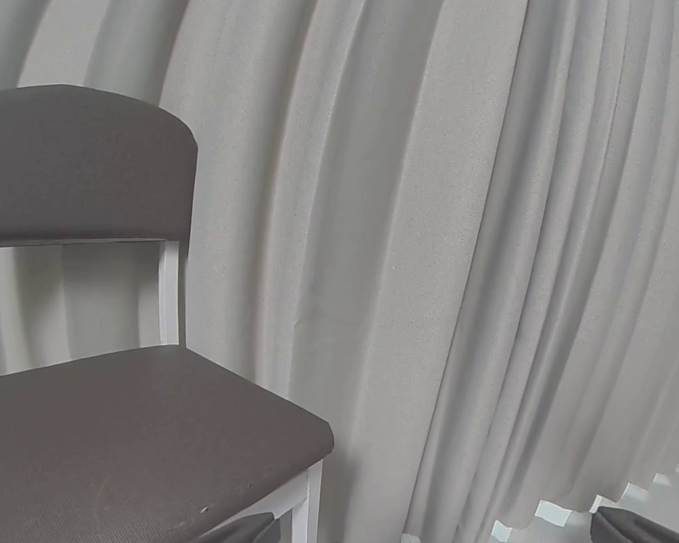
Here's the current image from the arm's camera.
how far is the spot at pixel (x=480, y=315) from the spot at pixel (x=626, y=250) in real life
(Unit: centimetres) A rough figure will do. About 38 cm
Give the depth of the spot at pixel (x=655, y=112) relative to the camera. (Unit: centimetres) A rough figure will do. About 54 cm
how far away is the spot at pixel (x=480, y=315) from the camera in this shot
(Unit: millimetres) About 556 mm
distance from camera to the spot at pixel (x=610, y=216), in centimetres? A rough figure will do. About 56 cm
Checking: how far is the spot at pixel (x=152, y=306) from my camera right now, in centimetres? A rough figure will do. About 60 cm
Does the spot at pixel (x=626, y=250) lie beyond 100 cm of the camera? No
